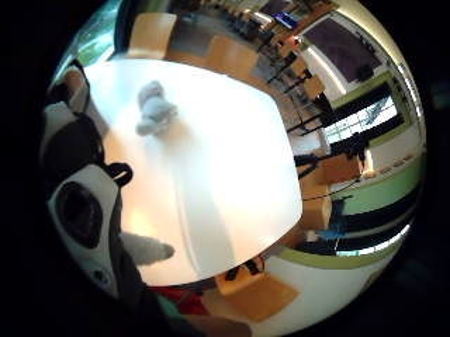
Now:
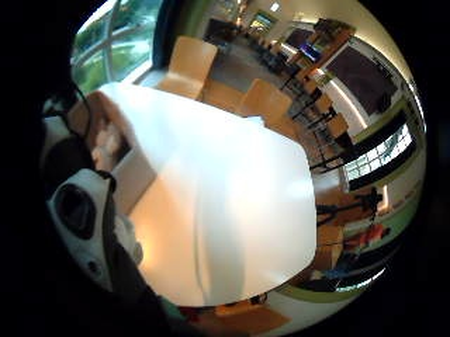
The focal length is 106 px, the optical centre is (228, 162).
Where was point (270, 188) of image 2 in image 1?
[230, 128]
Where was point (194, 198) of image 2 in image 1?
[139, 142]
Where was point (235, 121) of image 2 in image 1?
[188, 69]
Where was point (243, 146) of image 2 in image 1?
[196, 88]
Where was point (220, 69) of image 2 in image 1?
[185, 39]
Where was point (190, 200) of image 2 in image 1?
[135, 144]
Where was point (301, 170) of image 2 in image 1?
[270, 115]
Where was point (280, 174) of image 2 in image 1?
[242, 115]
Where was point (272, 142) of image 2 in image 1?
[231, 86]
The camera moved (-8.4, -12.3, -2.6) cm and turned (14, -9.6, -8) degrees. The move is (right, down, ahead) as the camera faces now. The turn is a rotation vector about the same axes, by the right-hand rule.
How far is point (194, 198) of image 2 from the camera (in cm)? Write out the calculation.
In image 1: (139, 142)
Lens distortion: too large to triangulate
Depth by eye ≈ 28.3 cm
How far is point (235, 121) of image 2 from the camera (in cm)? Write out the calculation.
In image 1: (188, 69)
Lens distortion: too large to triangulate
Depth by eye ≈ 45.3 cm
